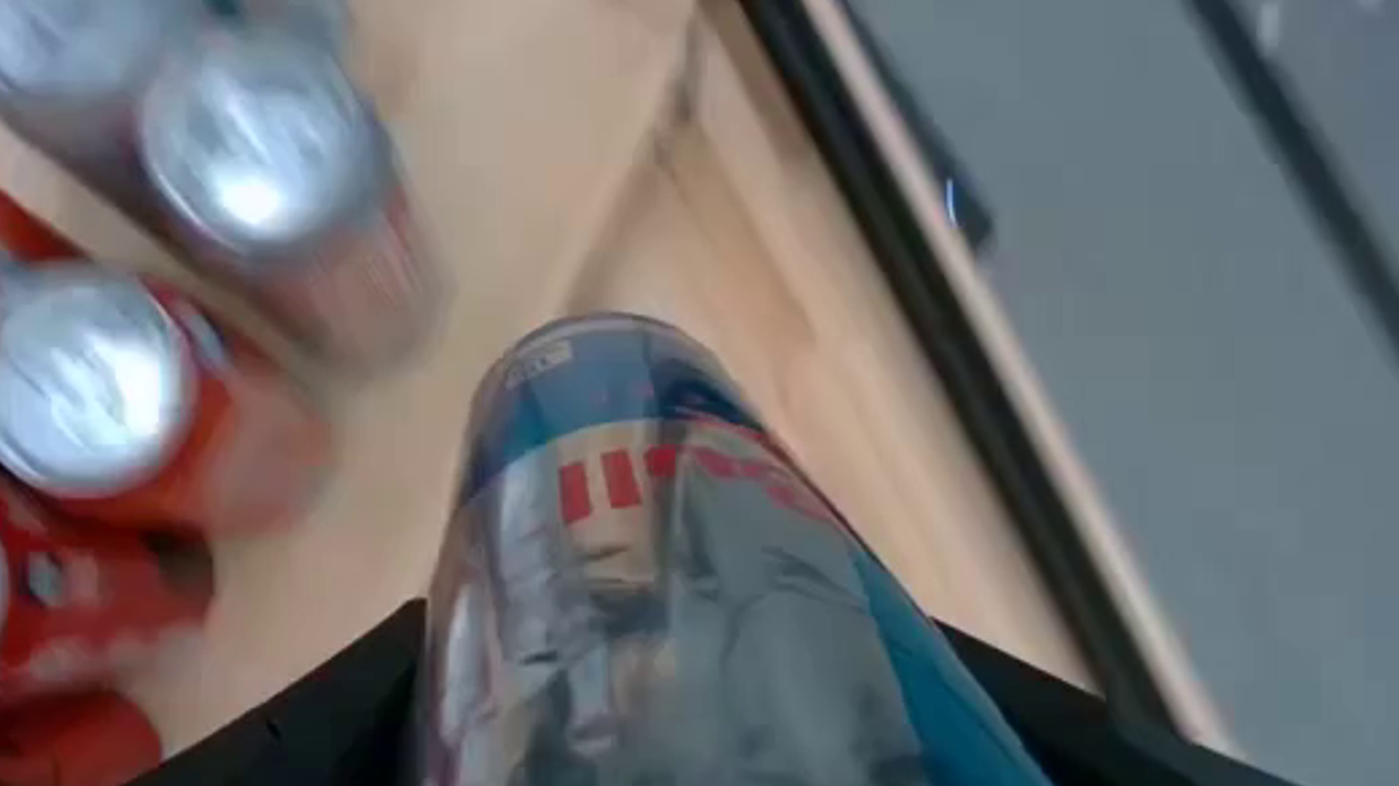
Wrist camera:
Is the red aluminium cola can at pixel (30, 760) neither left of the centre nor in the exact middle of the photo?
no

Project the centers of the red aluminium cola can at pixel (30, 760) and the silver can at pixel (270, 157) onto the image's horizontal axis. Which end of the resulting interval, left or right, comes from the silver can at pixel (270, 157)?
right

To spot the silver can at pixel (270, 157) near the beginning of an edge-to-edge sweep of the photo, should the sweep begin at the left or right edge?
left

